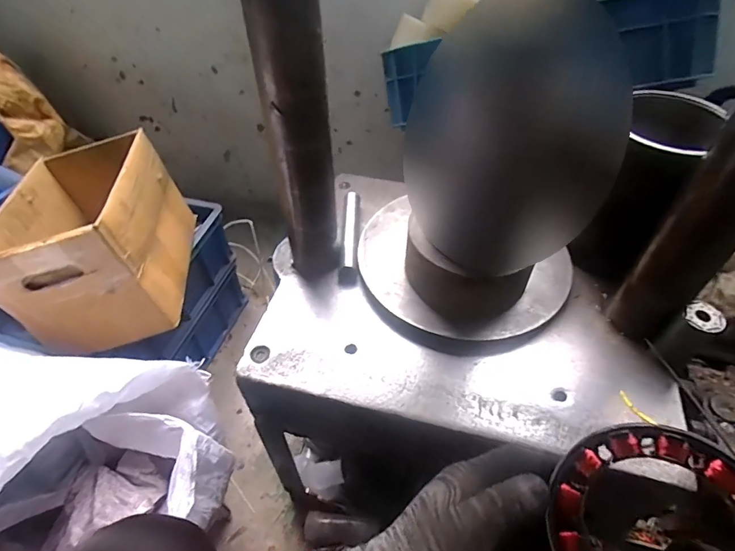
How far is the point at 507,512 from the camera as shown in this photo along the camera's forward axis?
251mm

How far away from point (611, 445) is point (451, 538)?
0.11 m

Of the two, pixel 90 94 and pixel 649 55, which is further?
pixel 90 94

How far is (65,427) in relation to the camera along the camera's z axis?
1.551 feet

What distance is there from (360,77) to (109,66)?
651 mm

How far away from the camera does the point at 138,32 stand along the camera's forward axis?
3.395ft

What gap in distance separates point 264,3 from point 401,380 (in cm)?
36.8

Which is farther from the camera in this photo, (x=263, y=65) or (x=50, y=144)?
(x=50, y=144)

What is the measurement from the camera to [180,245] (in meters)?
0.76

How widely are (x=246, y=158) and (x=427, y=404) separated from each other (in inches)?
38.47

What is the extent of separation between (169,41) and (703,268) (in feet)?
3.70

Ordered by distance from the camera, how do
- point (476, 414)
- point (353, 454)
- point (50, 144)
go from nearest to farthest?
point (476, 414) < point (353, 454) < point (50, 144)

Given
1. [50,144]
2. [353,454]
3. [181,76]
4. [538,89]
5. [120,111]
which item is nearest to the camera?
[538,89]

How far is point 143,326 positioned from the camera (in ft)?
2.19

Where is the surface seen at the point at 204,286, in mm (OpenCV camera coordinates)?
(-334, 23, 898)

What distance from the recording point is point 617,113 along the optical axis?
0.37 meters

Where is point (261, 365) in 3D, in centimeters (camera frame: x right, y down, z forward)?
(-11.7, 10.0, 48.4)

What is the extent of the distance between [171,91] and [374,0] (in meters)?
0.58

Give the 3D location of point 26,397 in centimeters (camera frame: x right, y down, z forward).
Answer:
(-41.9, 15.0, 53.9)

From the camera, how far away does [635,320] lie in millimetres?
484

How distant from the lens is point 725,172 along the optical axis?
1.171ft

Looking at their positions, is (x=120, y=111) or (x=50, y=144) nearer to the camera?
(x=50, y=144)

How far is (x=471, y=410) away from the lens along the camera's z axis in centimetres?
44.3
